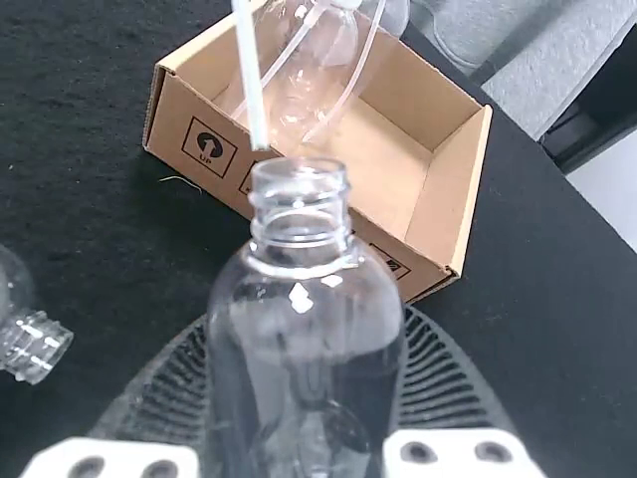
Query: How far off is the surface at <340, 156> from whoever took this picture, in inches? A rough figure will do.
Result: Roughly 11 in.
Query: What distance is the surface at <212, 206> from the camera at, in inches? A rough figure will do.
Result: That's 9 in.
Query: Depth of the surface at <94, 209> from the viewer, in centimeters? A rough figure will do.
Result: The camera is 19 cm from the surface at <94, 209>.
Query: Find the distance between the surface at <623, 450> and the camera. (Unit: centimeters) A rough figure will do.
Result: Looks like 26 cm.
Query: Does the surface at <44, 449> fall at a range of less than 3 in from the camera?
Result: no
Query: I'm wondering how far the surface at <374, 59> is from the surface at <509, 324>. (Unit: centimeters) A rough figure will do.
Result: They're about 17 cm apart.
